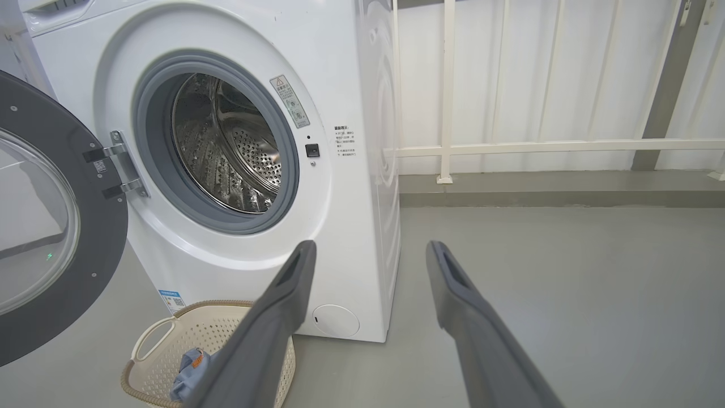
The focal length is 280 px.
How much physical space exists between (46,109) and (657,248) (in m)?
1.450

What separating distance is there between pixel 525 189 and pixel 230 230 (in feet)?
3.493

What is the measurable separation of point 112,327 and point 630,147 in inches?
71.80

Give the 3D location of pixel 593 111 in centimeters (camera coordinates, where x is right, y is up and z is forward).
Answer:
(84.9, 32.6, 98.8)

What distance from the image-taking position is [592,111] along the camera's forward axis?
1.001 meters

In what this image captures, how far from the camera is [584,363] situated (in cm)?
53.1

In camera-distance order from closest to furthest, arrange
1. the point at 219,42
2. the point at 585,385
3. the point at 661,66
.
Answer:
the point at 219,42, the point at 585,385, the point at 661,66

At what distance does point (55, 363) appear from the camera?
26.74 inches

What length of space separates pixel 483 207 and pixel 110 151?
1.170 meters

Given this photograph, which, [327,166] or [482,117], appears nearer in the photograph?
[327,166]

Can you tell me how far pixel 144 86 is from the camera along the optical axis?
0.475m

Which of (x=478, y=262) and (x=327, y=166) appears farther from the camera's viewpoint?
(x=478, y=262)

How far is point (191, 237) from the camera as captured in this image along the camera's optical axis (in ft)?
1.981

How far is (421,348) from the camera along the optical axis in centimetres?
61.0

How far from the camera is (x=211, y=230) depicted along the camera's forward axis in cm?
58.6

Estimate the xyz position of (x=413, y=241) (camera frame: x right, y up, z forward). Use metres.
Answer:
(0.191, -0.138, 0.992)

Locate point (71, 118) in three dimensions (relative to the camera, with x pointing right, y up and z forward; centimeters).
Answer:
(-48.2, 14.2, 45.7)

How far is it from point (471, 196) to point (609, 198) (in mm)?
497

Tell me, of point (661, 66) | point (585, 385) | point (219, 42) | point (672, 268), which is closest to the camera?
point (219, 42)

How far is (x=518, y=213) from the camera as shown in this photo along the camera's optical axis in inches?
42.70

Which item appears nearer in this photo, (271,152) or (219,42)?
(219,42)

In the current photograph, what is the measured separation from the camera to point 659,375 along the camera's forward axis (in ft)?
1.582

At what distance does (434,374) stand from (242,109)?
76.0 cm
